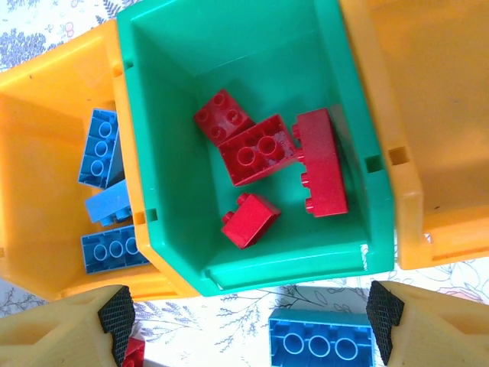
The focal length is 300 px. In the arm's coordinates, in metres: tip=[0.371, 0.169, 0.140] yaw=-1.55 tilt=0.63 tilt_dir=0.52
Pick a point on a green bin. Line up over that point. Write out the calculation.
Green bin: at (164, 92)
Where the gripper would land: (296, 260)
Error right in the image ≈ -0.078 m
Error up in the image ≈ 0.106 m
Image right, in the arm's axes = (cos(yaw), sin(yaw)) = (cos(-1.55), sin(-1.55)) = (0.021, -1.000)
Image up, in the arm's axes = (-sin(yaw), cos(yaw)) = (1.000, 0.021)
Move = error right · image right + error up · image up = -0.078 · (0.021, -1.000) + 0.106 · (1.000, 0.021) = (0.104, 0.080) m
Goal = tip + move = (0.371, 0.169) + (0.104, 0.080) = (0.475, 0.249) m
Distance to move = √(0.104² + 0.080²) = 0.131 m
Lined up before the move (within 0.02 m)? 0.131 ≥ 0.02, so no
